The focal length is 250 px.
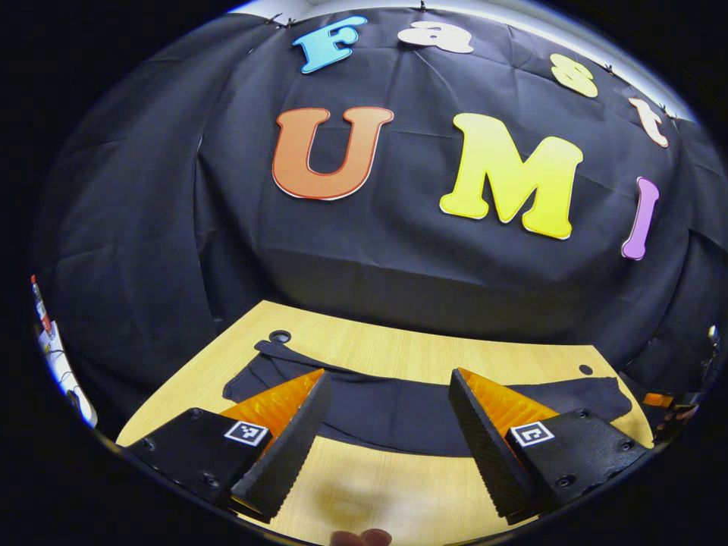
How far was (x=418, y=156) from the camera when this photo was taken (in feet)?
1.540

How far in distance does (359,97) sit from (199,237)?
2.103ft

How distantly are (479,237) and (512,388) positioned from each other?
38.4 cm

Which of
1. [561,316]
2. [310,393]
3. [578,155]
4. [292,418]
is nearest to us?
[292,418]

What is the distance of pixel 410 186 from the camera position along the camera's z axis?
0.495m

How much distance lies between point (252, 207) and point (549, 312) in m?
0.861

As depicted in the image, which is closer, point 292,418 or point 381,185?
point 292,418

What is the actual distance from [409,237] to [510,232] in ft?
0.773

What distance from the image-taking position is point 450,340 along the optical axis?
1.866 feet

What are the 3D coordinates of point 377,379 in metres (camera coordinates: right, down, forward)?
(0.019, 0.220, 0.404)

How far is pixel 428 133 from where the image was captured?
0.444 meters

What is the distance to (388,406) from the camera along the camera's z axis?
34.3 centimetres

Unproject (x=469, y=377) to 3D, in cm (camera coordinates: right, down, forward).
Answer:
(5.8, 6.8, 11.8)

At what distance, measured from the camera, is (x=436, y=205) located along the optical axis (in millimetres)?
497

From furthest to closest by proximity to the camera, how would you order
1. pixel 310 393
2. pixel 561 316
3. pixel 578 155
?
pixel 561 316
pixel 578 155
pixel 310 393

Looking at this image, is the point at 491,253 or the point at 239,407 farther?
the point at 491,253

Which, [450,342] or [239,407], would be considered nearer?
[239,407]

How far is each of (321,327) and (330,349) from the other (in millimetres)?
97

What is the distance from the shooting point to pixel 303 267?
0.609 meters

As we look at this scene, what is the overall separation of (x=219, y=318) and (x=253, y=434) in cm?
86.1

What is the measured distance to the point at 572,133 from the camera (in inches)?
12.90

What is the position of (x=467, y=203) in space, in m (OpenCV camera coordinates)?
(0.222, -0.175, 0.475)

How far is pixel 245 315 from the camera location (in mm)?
580
